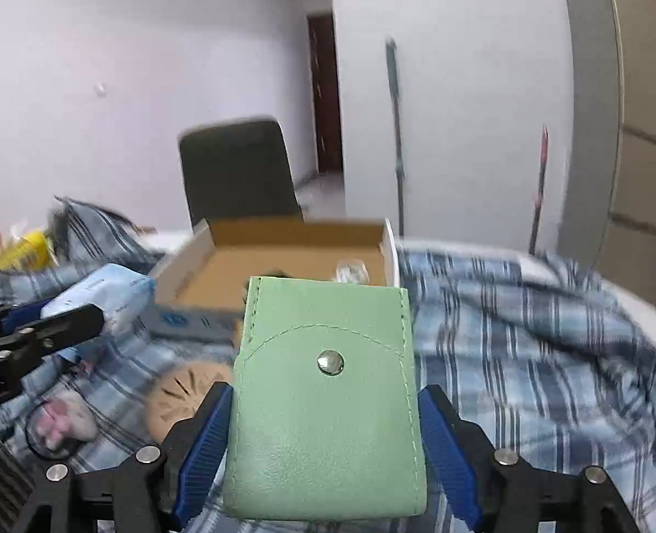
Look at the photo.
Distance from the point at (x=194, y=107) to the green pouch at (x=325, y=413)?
Approximately 2552 millimetres.
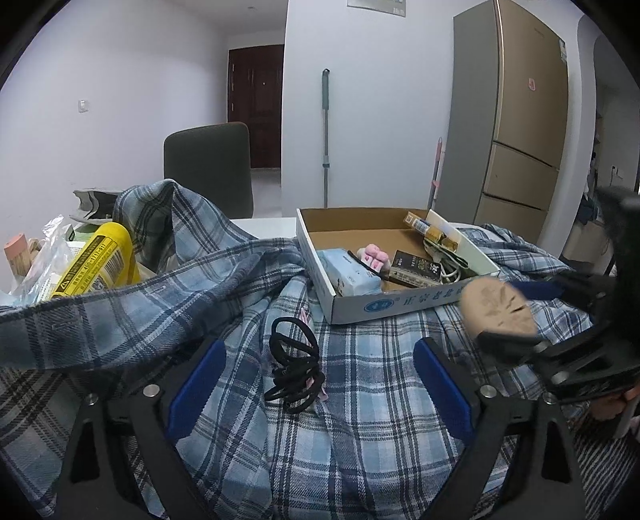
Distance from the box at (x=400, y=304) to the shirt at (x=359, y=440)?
Approximately 137 millimetres.
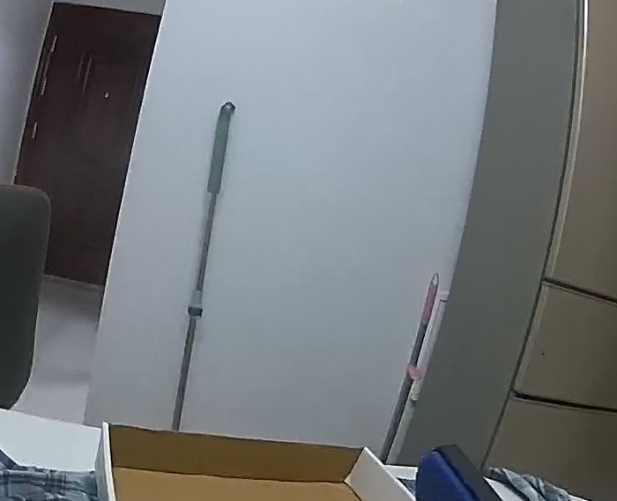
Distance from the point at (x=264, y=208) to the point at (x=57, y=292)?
Approximately 2756 millimetres.
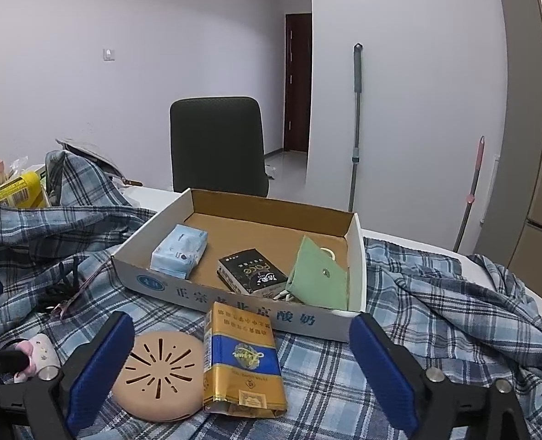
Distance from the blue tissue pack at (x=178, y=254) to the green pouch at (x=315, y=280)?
Approximately 140 millimetres.
